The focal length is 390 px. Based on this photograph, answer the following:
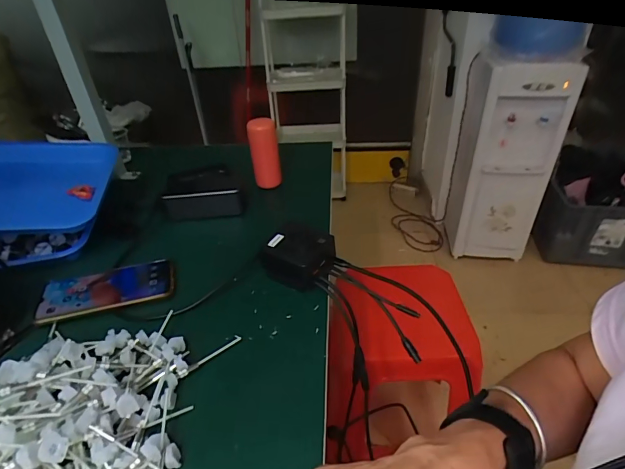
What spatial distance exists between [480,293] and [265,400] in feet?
5.205

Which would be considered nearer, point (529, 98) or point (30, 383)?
point (30, 383)

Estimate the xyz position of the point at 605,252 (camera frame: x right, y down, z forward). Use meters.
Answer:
(1.296, 0.078, 1.705)

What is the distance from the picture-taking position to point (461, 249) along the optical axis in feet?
5.956

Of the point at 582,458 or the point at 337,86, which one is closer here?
the point at 582,458

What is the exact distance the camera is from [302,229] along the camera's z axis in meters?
0.546

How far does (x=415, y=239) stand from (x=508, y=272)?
468 millimetres

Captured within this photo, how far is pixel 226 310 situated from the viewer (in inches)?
18.79

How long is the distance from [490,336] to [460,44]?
121.4cm

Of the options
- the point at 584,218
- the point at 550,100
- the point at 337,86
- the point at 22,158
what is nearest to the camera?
the point at 22,158

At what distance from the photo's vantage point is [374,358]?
74.5 cm

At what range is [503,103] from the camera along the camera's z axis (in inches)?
55.14

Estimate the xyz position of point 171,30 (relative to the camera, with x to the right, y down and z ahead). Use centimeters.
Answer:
(-63.8, -92.9, 174.9)

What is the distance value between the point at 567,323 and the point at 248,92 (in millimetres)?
1686

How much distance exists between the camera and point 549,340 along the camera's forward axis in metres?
1.462

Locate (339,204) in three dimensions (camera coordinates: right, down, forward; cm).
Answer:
(16.3, -18.2, 235.6)

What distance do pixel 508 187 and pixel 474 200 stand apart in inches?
5.41

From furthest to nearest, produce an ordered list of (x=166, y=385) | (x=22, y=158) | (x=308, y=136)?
(x=308, y=136)
(x=22, y=158)
(x=166, y=385)

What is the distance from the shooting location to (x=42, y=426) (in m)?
0.312

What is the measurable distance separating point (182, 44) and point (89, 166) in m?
1.397

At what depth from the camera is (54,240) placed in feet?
1.855

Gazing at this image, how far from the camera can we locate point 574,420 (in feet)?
0.964

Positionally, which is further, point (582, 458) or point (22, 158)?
point (22, 158)
